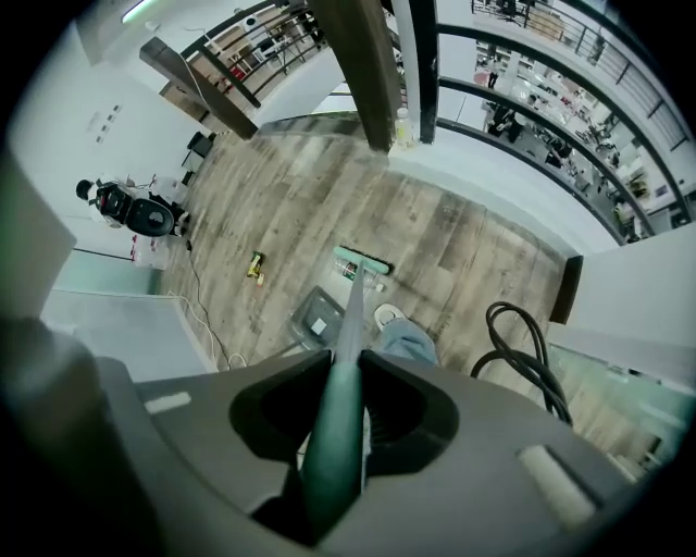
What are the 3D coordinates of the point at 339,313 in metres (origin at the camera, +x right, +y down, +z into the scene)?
(-0.041, 0.193, 0.783)

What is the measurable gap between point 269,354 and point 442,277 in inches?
40.66

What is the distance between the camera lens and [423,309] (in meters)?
0.668

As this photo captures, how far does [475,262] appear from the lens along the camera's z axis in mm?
616

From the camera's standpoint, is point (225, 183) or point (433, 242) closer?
point (433, 242)

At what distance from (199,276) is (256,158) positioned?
1.206m

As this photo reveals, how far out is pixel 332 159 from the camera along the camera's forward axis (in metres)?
0.903

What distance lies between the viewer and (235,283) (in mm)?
1049

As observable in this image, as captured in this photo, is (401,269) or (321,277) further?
(321,277)

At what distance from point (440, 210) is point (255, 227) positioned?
3.730ft

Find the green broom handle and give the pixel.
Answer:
(346,360)

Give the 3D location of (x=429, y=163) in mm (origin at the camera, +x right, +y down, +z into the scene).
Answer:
(362, -495, 619)

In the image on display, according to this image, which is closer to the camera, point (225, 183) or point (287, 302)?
point (287, 302)

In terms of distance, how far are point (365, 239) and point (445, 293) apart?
0.433m

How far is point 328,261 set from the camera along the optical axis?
83.0cm

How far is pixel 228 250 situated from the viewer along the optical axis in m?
1.117

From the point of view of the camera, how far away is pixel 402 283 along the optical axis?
2.322 ft

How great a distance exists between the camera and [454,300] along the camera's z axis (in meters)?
0.631
